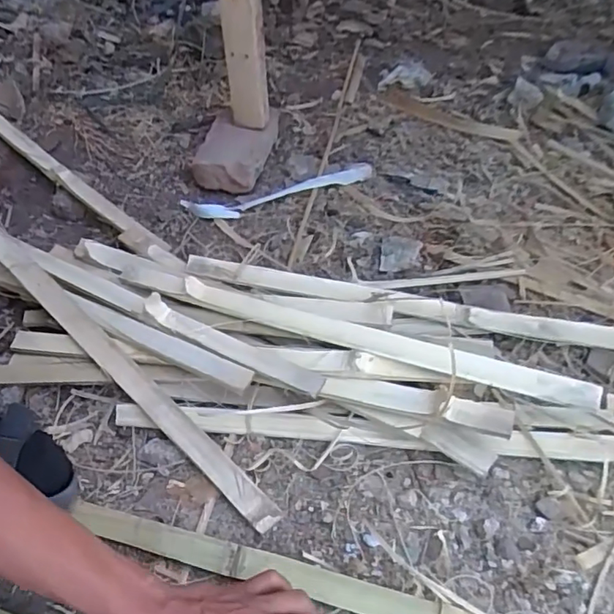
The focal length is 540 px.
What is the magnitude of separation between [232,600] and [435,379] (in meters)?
0.279

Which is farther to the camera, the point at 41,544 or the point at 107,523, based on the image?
the point at 107,523

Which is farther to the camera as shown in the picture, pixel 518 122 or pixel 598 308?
pixel 518 122

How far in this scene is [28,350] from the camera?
22.05 inches

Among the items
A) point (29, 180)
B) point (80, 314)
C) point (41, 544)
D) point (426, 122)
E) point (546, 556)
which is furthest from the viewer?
point (426, 122)

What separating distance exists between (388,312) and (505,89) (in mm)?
629

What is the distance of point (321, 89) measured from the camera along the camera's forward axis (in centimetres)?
103.7

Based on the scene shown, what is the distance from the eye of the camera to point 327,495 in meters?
0.512

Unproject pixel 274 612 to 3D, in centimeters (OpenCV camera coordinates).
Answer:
(-2.5, 22.6, 37.2)

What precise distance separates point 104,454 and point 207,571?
164mm

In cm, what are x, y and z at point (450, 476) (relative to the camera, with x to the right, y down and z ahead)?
(13.5, 17.0, 54.2)

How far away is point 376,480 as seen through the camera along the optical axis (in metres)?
0.526

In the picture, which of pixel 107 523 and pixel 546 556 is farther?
pixel 546 556

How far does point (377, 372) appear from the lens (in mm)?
549

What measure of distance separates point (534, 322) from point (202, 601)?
468 millimetres

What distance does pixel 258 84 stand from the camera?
0.815m

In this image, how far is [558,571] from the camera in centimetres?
48.5

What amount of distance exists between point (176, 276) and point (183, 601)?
367 millimetres

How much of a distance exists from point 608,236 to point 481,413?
0.405 m

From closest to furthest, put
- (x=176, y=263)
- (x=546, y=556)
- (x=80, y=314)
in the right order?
(x=546, y=556) < (x=80, y=314) < (x=176, y=263)

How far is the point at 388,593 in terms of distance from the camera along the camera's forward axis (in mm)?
440

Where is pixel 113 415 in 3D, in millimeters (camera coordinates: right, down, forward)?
(-203, 115, 529)

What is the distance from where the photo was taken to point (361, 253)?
0.742 metres
